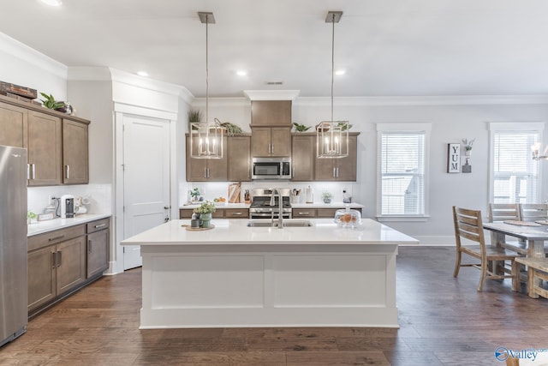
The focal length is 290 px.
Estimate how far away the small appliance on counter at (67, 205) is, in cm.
376.8
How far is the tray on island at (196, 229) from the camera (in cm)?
285.6
